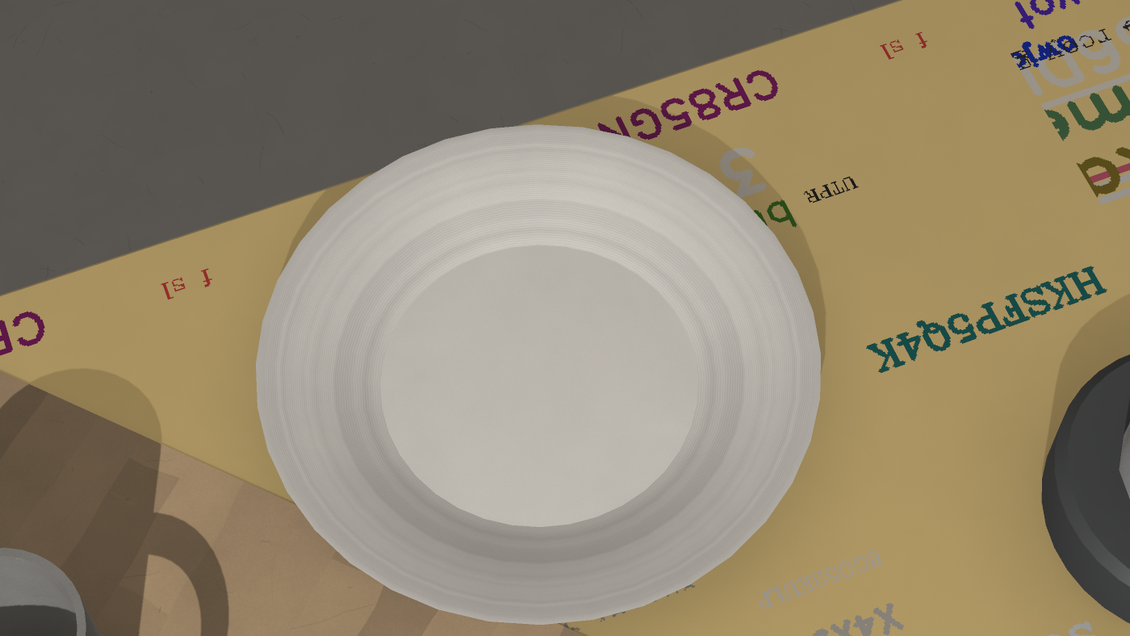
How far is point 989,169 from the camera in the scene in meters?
0.929

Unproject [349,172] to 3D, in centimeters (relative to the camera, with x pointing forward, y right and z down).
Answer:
(194.1, -18.8, -12.8)

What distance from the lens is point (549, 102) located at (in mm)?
1975

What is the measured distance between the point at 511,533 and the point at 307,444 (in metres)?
0.086

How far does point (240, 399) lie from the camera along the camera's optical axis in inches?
34.60

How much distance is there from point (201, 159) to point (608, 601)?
3.967ft

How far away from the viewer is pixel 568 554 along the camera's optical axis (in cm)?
83.5

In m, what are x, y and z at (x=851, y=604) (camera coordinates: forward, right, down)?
(0.834, 0.108, 0.108)

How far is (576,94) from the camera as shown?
198.0 cm

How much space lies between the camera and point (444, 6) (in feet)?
6.653

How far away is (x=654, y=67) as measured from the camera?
6.539ft

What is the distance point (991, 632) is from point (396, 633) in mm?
222

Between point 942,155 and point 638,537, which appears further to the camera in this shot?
point 942,155

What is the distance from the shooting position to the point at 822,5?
79.74 inches

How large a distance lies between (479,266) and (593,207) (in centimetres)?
5.3

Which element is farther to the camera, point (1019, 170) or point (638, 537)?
point (1019, 170)

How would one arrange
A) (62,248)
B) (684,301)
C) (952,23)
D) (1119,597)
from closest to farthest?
(1119,597) < (684,301) < (952,23) < (62,248)

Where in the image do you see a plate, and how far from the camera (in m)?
[538, 374], 0.878 m
